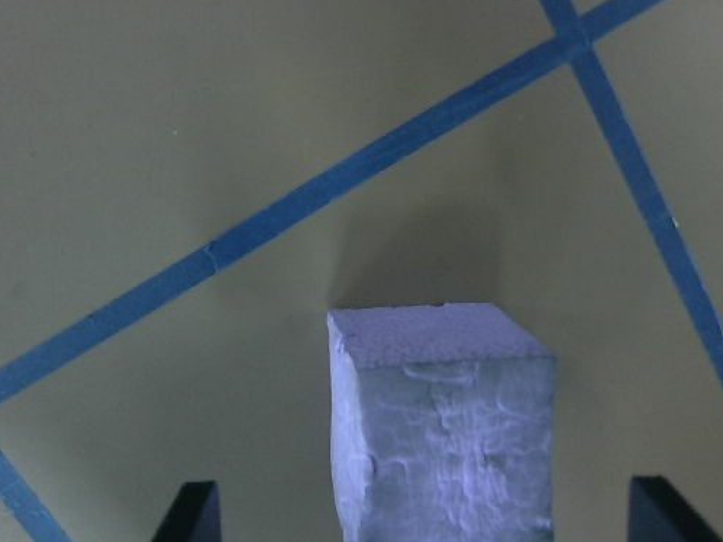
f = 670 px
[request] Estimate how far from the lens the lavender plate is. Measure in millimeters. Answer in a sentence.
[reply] I'd need a view that shows the lavender plate, and this one doesn't.
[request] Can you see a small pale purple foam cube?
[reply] yep
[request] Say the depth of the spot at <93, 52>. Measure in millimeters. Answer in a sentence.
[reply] The distance from the camera to the spot at <93, 52> comes out to 205 mm.
